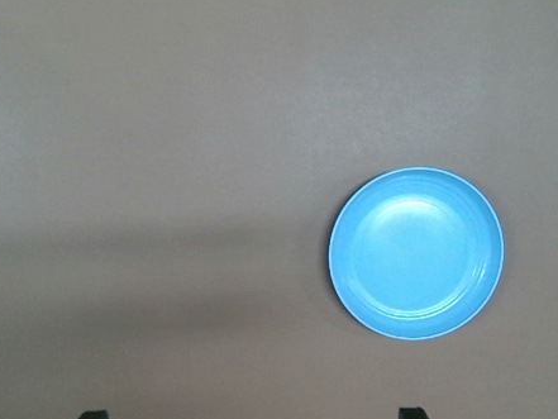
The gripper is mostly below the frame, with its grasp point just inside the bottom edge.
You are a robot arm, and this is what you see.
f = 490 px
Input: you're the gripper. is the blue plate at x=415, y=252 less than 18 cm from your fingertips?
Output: No
